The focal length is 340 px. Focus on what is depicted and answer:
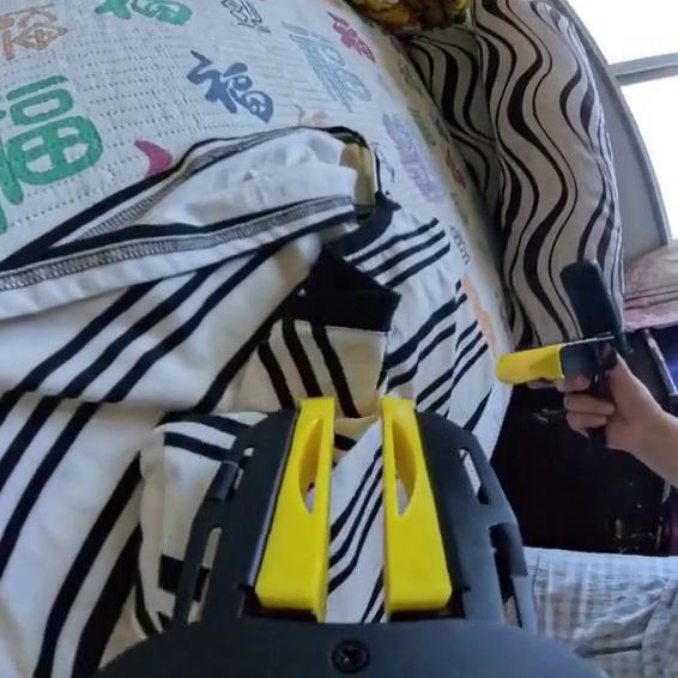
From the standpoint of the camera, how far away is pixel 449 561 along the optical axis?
0.194ft

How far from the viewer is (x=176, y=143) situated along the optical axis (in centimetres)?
19.7

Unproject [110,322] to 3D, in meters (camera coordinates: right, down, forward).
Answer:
(-0.113, -0.012, 0.147)

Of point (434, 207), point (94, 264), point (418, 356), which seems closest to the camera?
point (94, 264)

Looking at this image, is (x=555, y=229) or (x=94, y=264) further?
(x=555, y=229)

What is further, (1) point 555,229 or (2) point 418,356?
(1) point 555,229

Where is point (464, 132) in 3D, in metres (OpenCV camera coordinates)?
(0.319, -0.564, 0.785)

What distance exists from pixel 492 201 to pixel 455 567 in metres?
0.96

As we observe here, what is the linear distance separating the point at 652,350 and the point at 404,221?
32.34 inches

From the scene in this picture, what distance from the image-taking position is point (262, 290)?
0.695ft

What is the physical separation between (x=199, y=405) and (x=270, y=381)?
0.04 metres

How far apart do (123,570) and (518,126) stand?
0.88m

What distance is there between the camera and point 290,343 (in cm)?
18.9

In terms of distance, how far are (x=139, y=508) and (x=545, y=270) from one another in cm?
75.2

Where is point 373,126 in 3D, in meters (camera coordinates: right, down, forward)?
(0.042, -0.296, 0.422)

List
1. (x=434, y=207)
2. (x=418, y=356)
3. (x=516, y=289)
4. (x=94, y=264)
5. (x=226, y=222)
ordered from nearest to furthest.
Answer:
1. (x=94, y=264)
2. (x=226, y=222)
3. (x=418, y=356)
4. (x=434, y=207)
5. (x=516, y=289)

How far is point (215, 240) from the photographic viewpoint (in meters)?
0.19

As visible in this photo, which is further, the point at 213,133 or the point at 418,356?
the point at 418,356

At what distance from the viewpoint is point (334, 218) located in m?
0.26

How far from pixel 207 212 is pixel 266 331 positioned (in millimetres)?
82

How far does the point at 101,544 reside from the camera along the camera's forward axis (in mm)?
114

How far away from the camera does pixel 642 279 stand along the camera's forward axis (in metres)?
0.84

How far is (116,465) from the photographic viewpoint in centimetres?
13.3
